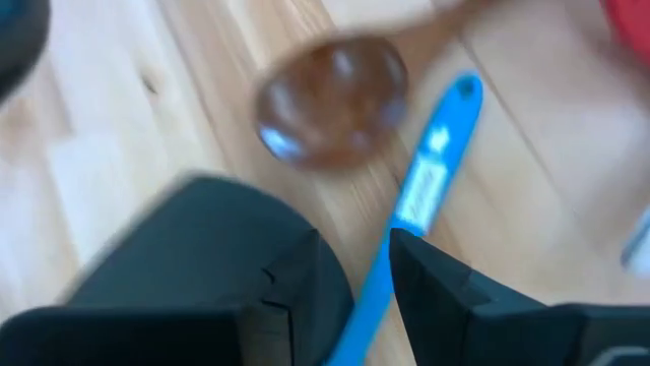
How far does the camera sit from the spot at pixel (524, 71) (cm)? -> about 14.0 cm
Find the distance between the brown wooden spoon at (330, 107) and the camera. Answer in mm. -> about 127 mm
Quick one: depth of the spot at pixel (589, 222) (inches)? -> about 5.0 in
